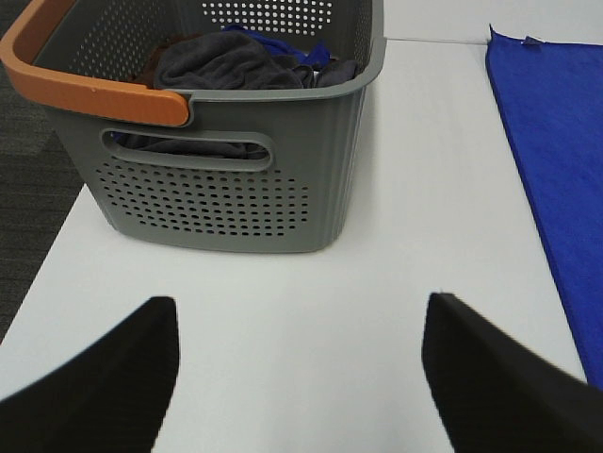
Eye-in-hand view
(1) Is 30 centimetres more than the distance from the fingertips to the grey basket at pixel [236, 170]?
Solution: yes
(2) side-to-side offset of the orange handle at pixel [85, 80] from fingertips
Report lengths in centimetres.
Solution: left by 12.8 centimetres
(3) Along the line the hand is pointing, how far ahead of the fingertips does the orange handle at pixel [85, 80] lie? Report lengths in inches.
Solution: 7.7 inches
